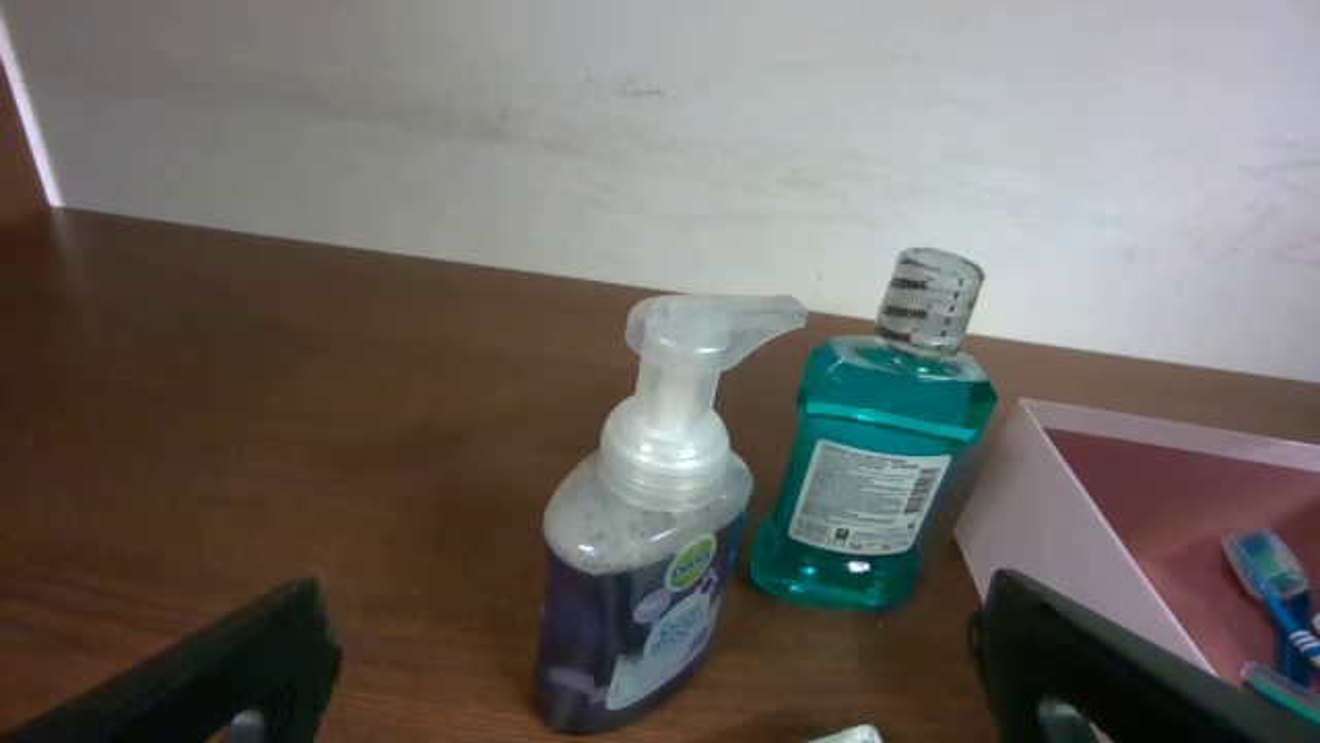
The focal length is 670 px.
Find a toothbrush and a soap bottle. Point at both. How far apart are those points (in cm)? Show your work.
Toothbrush: at (1263, 560), depth ≈ 34.8 cm
Soap bottle: at (644, 525), depth ≈ 20.5 cm
Offset across the image ≈ 32.5 cm
Depth offset = 34.8 - 20.5 = 14.3 cm
Straight-line distance = √(offset across the image² + depth offset²) = √(32.5² + 14.3²) = 35.5 cm
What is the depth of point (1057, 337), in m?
0.632
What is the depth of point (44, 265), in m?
0.516
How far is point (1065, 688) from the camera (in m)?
0.076
